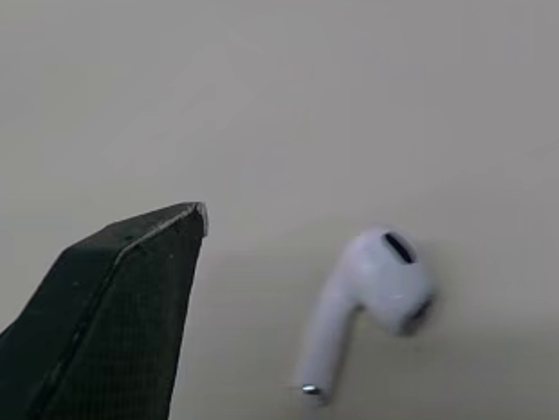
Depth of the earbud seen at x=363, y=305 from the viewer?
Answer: 11.6 cm
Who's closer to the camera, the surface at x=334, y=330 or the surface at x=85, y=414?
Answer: The surface at x=85, y=414
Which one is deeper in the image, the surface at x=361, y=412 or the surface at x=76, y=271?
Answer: The surface at x=361, y=412
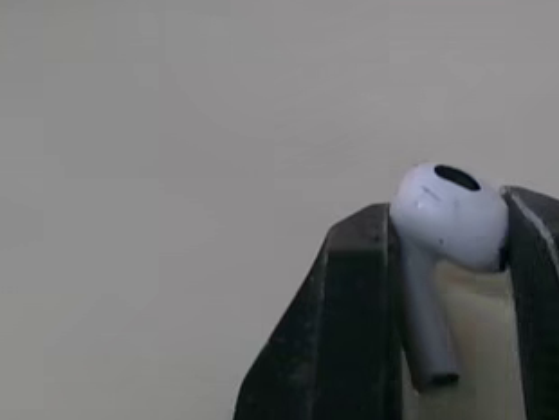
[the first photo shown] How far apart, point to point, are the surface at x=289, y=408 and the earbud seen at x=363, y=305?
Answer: 2.0 cm
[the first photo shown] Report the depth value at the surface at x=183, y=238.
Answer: 9.9 cm
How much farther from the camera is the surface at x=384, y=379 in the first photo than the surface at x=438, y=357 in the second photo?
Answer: 2.5 cm
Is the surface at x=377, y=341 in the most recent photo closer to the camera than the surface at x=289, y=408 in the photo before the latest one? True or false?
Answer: True
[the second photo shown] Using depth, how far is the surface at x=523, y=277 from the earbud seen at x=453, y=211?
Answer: 1.3 cm
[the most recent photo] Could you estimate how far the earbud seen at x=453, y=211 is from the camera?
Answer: 9.1 cm
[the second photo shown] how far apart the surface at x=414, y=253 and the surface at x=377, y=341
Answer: 2.7 cm
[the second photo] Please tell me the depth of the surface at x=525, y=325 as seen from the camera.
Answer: 8.2 cm
